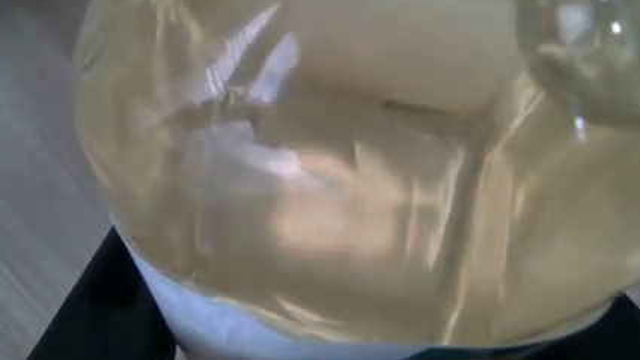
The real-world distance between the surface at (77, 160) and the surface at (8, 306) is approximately 11.1 cm.
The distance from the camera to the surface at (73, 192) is 33.9 cm.
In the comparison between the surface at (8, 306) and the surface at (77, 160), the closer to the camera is the surface at (8, 306).
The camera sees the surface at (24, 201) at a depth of 31.8 cm.
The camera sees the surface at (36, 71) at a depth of 35.1 cm.
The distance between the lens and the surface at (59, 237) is 32.4 cm.
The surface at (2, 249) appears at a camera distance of 30.0 cm.
